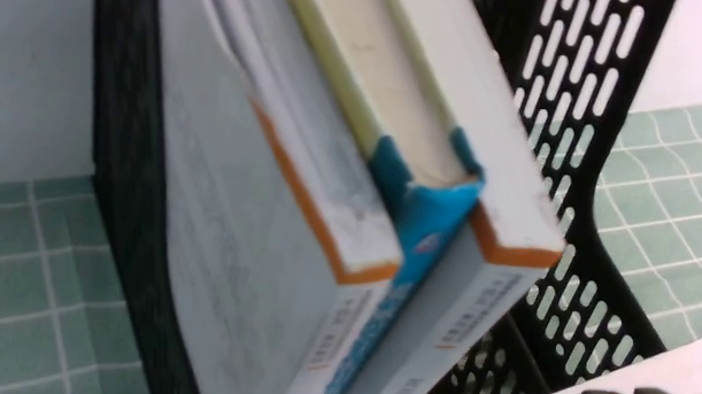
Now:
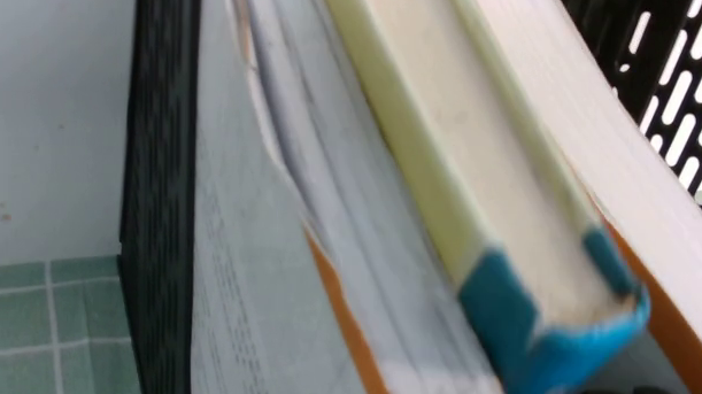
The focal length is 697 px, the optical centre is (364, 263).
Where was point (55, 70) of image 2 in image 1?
[33, 2]
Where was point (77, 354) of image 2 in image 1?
[63, 259]
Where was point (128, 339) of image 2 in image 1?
[106, 246]
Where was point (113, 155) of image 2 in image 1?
[85, 79]
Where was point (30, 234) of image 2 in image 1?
[13, 155]
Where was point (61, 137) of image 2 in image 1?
[39, 63]
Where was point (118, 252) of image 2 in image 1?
[92, 172]
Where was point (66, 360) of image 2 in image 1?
[53, 264]
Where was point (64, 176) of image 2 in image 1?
[43, 99]
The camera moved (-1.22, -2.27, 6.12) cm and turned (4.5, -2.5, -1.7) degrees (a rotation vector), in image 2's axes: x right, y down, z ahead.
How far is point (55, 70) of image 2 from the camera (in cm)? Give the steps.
Match in image 1: (33, 2)
Lens distortion: small
With the camera's turn undone = (33, 2) rotated by (-4.5, 2.5, 1.7) degrees = (84, 58)
Shift in x = 84 - 55 = 29 px
Pixels from centre = 84 - 364 = -280 px
Depth = (focal length · move right - pixels from centre · move ahead) / shift = (697 · (-1.22) - (-280) · 6.12) / 29 = (-850.34 - (-1713.6)) / 29 = 863.26 / 29 = 29.8 cm
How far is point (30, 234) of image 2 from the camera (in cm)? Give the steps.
Match in image 1: (13, 155)
Lens distortion: small
With the camera's turn undone = (13, 155) rotated by (-4.5, 2.5, 1.7) degrees = (56, 203)
Shift in y = 203 - 234 = -31 px
Pixels from centre = 203 - 263 = -60 px
Depth = (focal length · move down - pixels from centre · move ahead) / shift = (697 · (-2.27) - (-60) · 6.12) / (-31) = (-1582.19 - (-367.2)) / (-31) = -1214.99 / (-31) = 39.2 cm
